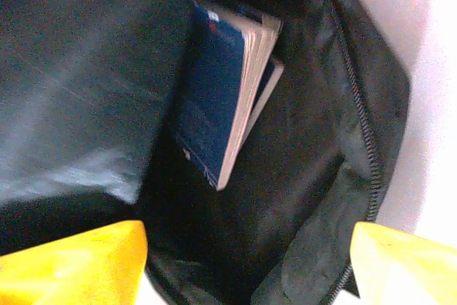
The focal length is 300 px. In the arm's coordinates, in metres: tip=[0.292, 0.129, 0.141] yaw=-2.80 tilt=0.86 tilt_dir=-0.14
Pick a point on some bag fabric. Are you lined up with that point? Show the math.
Bag fabric: at (95, 17)
Going straight down, the gripper lands at: (401, 168)
Offset right in the image ≈ -0.069 m
Offset up in the image ≈ 0.075 m
Image right, in the arm's axes = (cos(yaw), sin(yaw)) = (cos(-2.80), sin(-2.80)) = (-0.942, -0.335)
Image up, in the arm's axes = (-sin(yaw), cos(yaw)) = (0.335, -0.942)
Move = offset right × image right + offset up × image up = -0.069 × (-0.942, -0.335) + 0.075 × (0.335, -0.942) = (0.090, -0.048) m
Goal = tip + move = (0.292, 0.129) + (0.090, -0.048) = (0.382, 0.081) m
Distance to move = √(0.090² + (-0.048)²) = 0.102 m
Lined up (within 0.02 m)? 0.102 ≥ 0.02, so no
